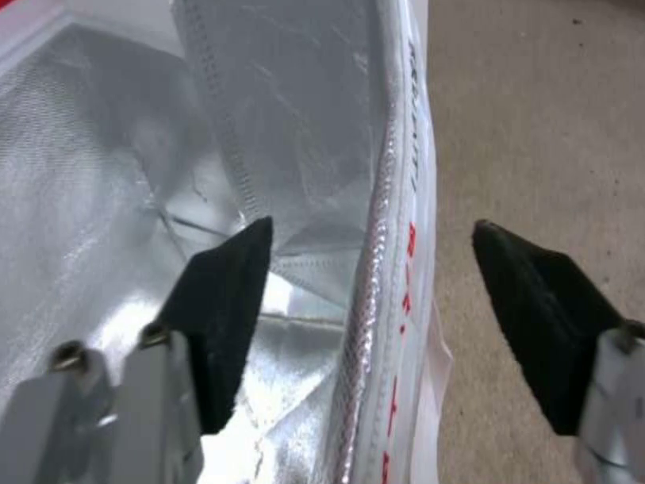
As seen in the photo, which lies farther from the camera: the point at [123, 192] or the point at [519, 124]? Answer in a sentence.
The farther one is the point at [519, 124].
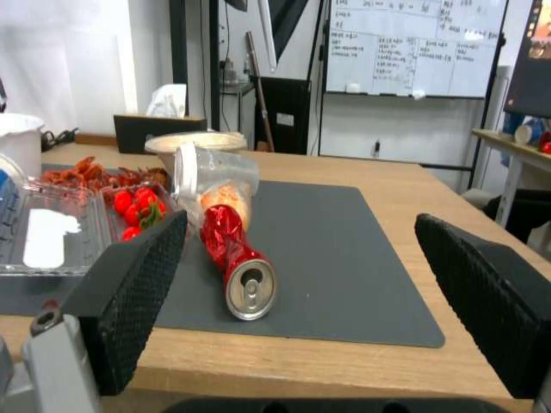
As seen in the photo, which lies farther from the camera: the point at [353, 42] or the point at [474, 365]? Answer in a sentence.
The farther one is the point at [353, 42].
